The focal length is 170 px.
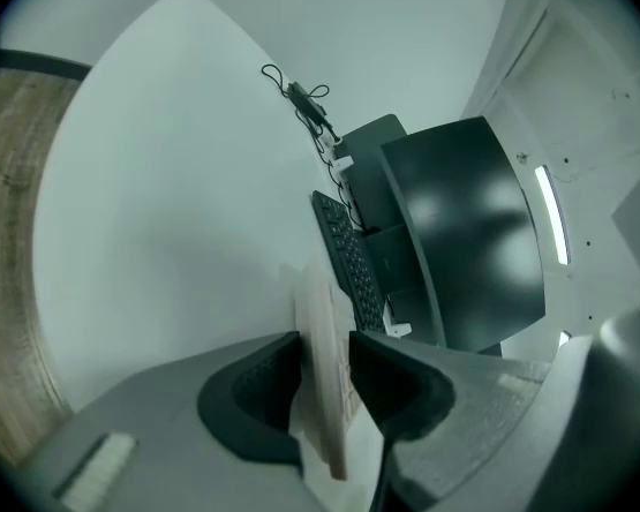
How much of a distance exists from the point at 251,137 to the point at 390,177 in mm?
292

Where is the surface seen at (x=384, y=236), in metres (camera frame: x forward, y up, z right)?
(0.420, 0.047, 0.163)

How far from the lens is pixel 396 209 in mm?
443

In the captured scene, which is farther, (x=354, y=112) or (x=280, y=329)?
(x=354, y=112)

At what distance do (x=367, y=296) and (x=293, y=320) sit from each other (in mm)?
160

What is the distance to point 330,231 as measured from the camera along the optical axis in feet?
0.72

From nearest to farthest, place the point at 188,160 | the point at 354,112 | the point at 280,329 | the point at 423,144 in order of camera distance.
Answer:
the point at 188,160
the point at 280,329
the point at 423,144
the point at 354,112

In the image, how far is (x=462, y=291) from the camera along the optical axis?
0.30 m

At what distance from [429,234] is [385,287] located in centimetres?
17.8

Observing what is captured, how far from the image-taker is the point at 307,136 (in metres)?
0.32

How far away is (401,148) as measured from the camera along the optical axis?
1.036ft

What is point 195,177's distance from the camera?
0.08 metres

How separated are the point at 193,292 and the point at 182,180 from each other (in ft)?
0.18

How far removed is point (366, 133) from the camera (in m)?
0.45

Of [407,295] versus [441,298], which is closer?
[441,298]

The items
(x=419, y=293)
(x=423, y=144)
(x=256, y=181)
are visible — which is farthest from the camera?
(x=419, y=293)

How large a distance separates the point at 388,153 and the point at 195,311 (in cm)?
40.9

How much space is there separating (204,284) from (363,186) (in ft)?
1.66

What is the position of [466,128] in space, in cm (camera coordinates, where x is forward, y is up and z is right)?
(26.8, 28.8, 33.9)

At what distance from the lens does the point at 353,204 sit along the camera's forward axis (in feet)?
1.68

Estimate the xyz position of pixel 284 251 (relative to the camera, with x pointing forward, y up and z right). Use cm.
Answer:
(13.4, 0.3, -2.8)

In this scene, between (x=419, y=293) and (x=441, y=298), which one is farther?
(x=419, y=293)

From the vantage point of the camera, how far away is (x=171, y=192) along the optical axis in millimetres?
63
